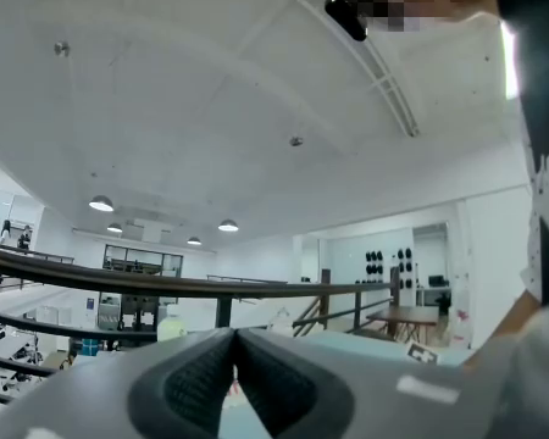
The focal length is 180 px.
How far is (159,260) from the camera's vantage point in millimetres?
6451

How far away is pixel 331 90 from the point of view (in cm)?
261.1

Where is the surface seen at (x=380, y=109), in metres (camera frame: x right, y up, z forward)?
(1.856, 1.887, 2.850)

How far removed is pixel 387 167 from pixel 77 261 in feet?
31.842

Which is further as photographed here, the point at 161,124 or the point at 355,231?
the point at 355,231

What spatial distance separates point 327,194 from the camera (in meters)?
4.183

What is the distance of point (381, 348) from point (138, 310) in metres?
8.925

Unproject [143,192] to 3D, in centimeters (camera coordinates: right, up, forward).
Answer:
(-398.8, 95.2, 476.7)

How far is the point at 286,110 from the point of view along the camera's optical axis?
2.980 m

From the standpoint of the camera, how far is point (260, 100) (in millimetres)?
2758

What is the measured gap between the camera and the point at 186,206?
19.589 feet

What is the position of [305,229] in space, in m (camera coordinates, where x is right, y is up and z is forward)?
(0.741, -0.240, 4.419)

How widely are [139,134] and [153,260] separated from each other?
17.599ft

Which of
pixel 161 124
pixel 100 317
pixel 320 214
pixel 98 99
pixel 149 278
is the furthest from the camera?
pixel 100 317

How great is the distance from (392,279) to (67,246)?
9.598 m

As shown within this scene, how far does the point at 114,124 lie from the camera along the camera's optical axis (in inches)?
97.60

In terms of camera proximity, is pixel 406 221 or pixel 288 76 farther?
pixel 406 221

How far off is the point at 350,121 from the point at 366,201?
1518 mm

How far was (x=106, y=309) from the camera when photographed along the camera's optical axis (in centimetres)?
525.1

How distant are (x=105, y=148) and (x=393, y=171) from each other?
230.47 inches

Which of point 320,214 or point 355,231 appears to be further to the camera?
point 355,231

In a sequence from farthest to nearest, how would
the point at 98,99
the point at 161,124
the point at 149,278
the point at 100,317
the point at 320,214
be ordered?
the point at 100,317 > the point at 320,214 > the point at 161,124 > the point at 98,99 > the point at 149,278

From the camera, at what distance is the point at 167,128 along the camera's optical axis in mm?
2996
